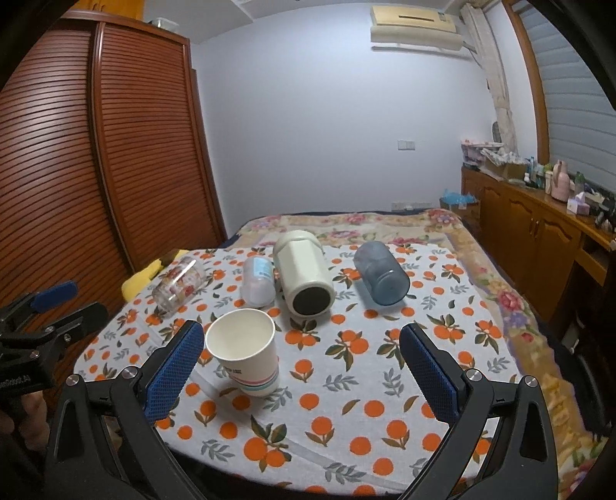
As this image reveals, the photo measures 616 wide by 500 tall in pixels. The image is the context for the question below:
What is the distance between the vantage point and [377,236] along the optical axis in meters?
1.183

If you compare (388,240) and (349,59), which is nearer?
(388,240)

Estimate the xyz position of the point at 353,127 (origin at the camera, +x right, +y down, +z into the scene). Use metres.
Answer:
(0.473, -1.171, 1.898)

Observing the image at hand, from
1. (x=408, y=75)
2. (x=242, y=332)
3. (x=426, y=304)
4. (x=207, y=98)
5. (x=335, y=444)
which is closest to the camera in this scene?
(x=335, y=444)

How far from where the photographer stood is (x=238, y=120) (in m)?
2.024

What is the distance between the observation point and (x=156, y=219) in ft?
3.141

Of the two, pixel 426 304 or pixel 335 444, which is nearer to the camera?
pixel 335 444

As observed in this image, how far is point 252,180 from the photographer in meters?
2.301

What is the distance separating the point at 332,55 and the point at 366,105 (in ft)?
1.970

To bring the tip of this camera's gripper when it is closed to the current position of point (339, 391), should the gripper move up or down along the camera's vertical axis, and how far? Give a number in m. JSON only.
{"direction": "down", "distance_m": 0.111}

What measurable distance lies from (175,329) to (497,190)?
199.5 centimetres

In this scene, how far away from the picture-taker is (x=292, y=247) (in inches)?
14.78

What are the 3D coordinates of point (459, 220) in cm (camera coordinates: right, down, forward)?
(95.8, -21.5, 119.8)

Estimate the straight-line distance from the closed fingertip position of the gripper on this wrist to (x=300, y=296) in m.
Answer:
0.186

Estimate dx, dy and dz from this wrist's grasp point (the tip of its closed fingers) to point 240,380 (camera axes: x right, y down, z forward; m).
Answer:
(-0.062, 0.087, 0.077)

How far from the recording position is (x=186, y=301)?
1.313 ft

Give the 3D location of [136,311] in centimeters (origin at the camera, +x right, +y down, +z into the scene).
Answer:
(-33.6, 11.3, 38.6)

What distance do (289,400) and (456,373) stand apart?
0.681ft

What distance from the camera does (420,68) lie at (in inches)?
57.84

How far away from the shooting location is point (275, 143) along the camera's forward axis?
2090mm

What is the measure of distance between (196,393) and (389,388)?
0.224 metres

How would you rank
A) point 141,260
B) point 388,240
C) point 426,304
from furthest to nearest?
point 388,240 > point 141,260 > point 426,304

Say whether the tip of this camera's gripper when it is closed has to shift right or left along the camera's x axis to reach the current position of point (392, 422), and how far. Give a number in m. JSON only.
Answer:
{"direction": "right", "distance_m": 0.089}

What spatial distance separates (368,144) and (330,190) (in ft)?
1.921

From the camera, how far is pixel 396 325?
29.8 centimetres

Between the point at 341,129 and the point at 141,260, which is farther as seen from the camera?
the point at 341,129

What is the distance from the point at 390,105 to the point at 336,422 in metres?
2.301
